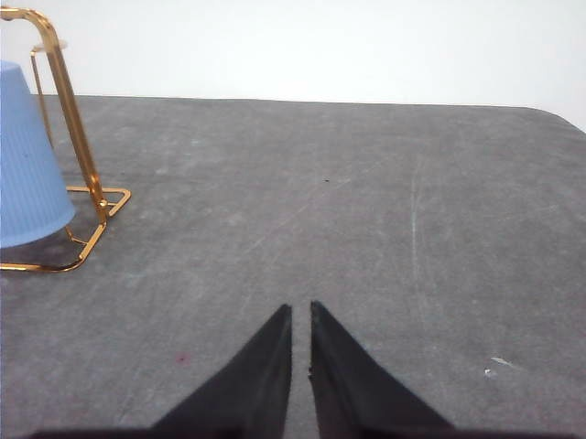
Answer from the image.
The real-world distance between the spot at pixel [268, 171] and the spot at pixel [437, 283] is approximately 23.5 centimetres.
From where the picture was taken, the spot at pixel [100, 316] is about 28.0 centimetres away.
The spot at pixel [153, 321] sits 27.7 centimetres from the camera.
The distance from the camera to the spot at pixel [437, 283] is 31.6 centimetres.
The camera depth at the spot at pixel [268, 171] is 47.3 centimetres.
